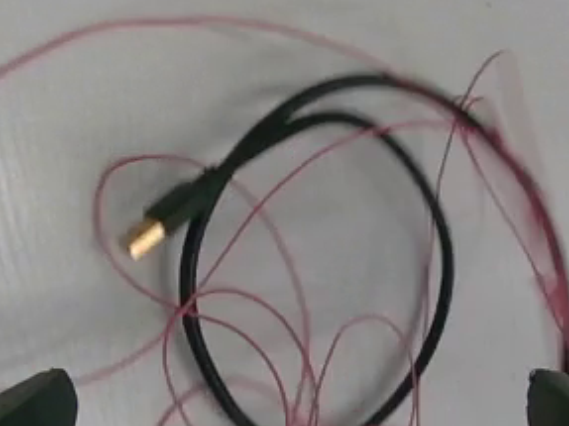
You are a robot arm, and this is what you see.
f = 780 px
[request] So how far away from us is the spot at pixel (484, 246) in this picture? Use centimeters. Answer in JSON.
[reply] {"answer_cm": 36.6}
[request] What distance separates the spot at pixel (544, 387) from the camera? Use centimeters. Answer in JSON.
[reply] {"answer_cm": 13.8}
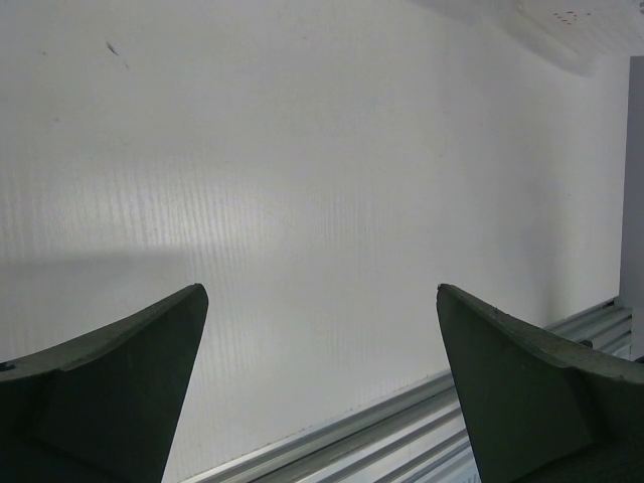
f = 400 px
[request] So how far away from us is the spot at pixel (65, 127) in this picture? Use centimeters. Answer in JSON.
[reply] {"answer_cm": 21.1}
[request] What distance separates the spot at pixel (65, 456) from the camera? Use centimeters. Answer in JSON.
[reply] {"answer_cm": 7.1}
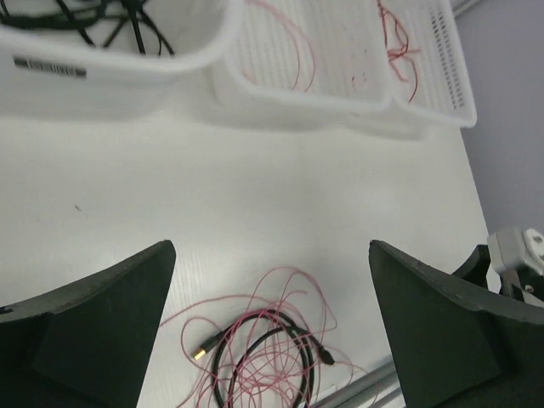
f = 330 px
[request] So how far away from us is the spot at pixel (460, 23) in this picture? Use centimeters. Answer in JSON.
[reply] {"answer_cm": 83.8}
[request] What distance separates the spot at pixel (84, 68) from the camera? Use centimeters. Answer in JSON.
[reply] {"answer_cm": 26.0}
